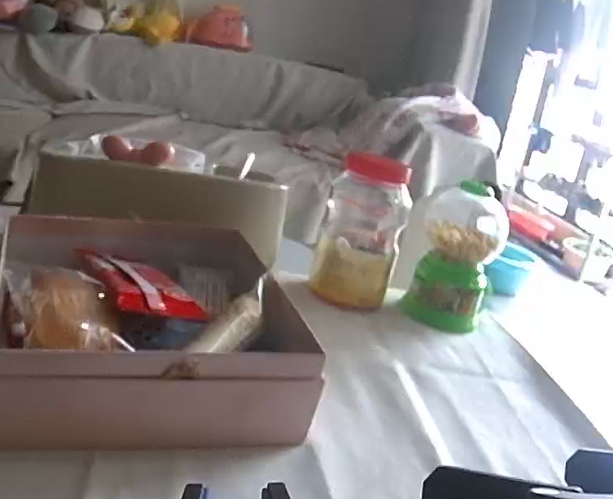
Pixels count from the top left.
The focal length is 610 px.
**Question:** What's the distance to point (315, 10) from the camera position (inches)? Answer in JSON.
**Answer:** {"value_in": 91.5}

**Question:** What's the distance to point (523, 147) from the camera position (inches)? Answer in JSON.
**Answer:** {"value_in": 153.6}

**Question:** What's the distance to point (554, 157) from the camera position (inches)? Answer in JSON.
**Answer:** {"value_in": 147.2}

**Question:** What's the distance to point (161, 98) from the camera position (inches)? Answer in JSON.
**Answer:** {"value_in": 82.6}

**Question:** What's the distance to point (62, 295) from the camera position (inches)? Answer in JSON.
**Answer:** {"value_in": 14.1}

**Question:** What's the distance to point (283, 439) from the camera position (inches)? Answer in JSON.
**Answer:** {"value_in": 14.7}

